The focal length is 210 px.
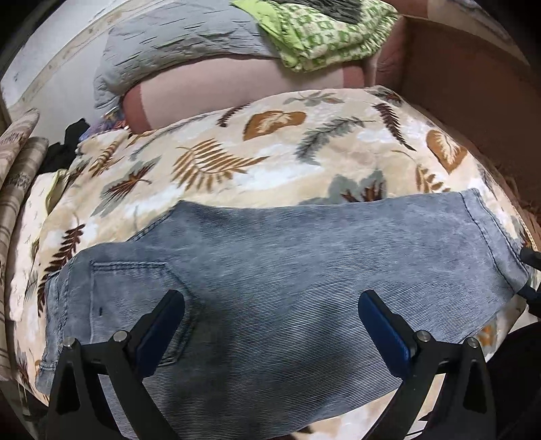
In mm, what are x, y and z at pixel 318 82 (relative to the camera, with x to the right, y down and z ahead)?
(146, -452, 495)

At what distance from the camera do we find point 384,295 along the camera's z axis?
5.76 inches

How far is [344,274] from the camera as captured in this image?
16.7 cm

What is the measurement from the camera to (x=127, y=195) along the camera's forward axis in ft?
0.953

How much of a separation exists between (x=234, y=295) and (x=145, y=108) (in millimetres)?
625

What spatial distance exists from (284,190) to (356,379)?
0.714 feet

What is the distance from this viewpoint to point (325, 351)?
131 mm

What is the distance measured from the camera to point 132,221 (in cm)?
24.9

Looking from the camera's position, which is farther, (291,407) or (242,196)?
(242,196)

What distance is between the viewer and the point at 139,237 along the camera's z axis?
8.58 inches

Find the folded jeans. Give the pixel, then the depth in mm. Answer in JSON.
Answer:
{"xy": [271, 271], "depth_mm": 179}

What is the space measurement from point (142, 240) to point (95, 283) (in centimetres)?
7.9

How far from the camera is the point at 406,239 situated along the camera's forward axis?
177 mm

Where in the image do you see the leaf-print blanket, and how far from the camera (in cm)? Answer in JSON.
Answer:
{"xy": [271, 152], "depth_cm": 31.1}

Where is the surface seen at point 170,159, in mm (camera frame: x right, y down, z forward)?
(-186, -137, 342)

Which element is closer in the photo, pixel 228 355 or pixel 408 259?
pixel 228 355

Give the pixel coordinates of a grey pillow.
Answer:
[176,51]

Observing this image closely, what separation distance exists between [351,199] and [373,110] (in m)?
0.333

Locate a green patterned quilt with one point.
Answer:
[321, 34]

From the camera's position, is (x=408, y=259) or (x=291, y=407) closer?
(x=291, y=407)

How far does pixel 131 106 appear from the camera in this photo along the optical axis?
1.494 feet
